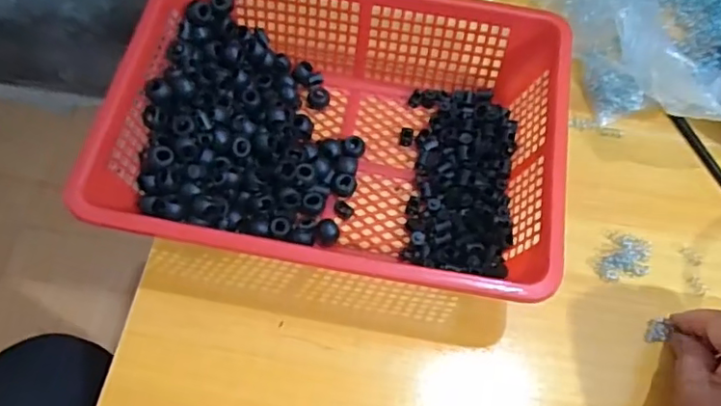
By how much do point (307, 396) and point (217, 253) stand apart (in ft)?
0.40

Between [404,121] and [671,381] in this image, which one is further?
[404,121]

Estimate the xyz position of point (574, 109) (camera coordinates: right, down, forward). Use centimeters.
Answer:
(17.6, -7.5, 49.0)

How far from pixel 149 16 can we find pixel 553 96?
28.4 centimetres

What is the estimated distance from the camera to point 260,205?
1.373 feet

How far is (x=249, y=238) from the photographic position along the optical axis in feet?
1.33

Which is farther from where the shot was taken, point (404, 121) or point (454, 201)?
point (404, 121)

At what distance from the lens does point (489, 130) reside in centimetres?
44.6

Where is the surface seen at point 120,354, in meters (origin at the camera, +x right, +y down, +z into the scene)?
(-0.158, 0.100, 0.380)

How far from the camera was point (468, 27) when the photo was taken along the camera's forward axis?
0.45 m

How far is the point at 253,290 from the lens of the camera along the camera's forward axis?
40.7cm

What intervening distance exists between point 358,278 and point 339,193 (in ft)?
0.22

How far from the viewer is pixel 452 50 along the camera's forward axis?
0.46 metres

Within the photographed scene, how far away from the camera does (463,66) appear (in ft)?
1.55

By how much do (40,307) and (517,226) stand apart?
0.82 m

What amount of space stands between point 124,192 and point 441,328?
0.758ft

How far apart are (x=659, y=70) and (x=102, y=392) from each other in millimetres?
431

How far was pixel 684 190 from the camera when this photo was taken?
1.490 feet

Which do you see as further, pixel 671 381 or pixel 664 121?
pixel 664 121

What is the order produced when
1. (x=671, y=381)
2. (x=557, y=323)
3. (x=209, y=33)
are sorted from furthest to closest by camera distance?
(x=209, y=33)
(x=557, y=323)
(x=671, y=381)

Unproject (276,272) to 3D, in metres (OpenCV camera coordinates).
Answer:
(-0.060, 0.050, 0.415)

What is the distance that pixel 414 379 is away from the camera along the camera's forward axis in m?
0.38

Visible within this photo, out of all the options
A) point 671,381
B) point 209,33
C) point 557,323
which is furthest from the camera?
point 209,33
